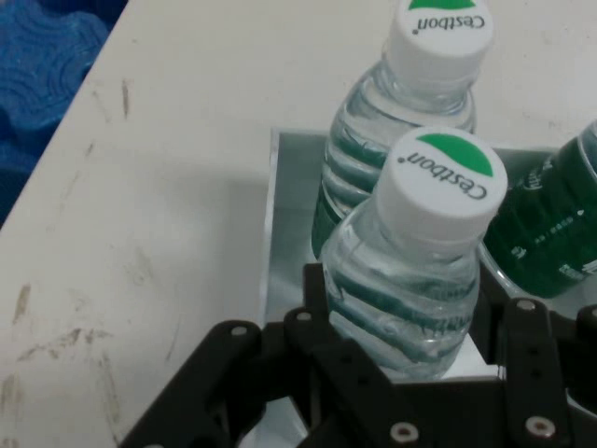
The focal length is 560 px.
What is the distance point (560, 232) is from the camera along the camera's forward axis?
0.861ft

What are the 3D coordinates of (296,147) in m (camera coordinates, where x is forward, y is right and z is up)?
(0.299, -0.002, 0.040)

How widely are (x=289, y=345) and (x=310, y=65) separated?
32.2cm

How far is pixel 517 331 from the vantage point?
5.12 inches

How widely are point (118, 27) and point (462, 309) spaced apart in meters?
0.37

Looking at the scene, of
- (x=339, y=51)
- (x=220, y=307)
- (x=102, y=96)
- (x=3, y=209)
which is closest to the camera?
(x=220, y=307)

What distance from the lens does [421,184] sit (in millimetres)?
142

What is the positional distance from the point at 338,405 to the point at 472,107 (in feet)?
0.46

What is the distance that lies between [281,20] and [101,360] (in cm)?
28.9

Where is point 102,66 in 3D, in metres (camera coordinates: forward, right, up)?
(0.410, -0.142, 0.113)

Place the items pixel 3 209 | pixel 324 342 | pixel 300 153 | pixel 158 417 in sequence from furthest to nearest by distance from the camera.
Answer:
pixel 3 209 → pixel 300 153 → pixel 324 342 → pixel 158 417

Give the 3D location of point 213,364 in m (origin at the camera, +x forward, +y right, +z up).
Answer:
(0.125, -0.019, -0.031)

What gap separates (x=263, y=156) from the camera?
1.252ft

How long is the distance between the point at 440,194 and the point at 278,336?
55mm

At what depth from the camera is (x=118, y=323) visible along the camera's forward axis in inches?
12.56

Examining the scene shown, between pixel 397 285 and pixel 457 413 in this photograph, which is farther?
pixel 397 285

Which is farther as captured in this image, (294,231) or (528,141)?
(528,141)

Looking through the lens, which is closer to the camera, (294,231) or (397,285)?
(397,285)

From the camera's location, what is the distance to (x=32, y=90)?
0.43 m

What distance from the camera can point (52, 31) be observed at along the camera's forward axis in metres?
0.46

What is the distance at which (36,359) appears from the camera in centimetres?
30.6

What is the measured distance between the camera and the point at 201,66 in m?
0.42

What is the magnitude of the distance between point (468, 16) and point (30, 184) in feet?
0.95
